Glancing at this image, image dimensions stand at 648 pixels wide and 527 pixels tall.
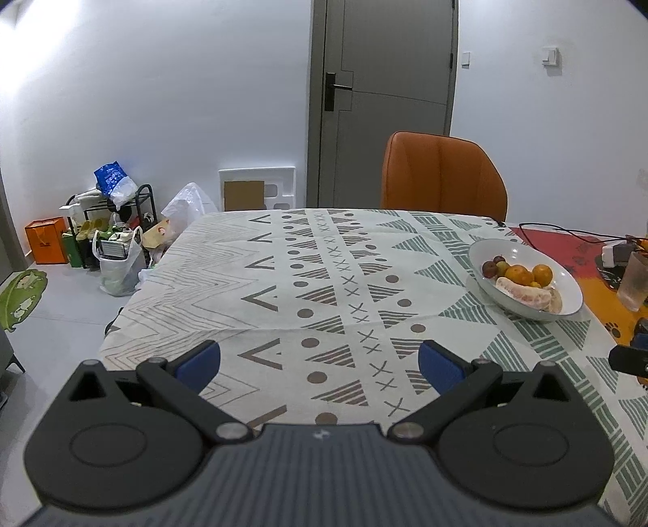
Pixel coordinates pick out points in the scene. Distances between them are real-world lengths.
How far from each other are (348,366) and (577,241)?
30.51 inches

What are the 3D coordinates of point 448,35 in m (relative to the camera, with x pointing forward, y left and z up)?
(1.321, -0.785, 1.464)

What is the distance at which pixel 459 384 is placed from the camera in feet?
0.255

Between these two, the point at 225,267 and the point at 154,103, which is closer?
the point at 225,267

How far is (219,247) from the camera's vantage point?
1.561ft

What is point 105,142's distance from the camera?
1429 millimetres

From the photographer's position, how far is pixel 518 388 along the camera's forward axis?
0.252ft

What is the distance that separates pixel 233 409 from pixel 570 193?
1.229m

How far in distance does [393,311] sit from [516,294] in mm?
176

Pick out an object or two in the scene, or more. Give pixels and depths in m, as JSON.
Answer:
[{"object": "grey door", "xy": [385, 101], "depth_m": 1.550}, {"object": "floor clutter", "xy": [109, 239], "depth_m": 1.404}, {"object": "white fruit bowl", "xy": [567, 296], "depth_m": 0.351}, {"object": "patterned tablecloth", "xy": [308, 276], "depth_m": 0.406}]

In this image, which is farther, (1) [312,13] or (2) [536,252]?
(1) [312,13]

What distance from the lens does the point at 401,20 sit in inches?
50.17

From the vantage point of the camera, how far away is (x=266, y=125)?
1568 mm

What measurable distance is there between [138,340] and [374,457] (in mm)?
323

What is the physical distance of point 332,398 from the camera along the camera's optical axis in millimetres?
252

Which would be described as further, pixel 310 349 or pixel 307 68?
pixel 307 68

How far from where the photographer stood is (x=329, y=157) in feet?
5.590

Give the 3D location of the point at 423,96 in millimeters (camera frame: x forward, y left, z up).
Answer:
(1539, -621, 1063)
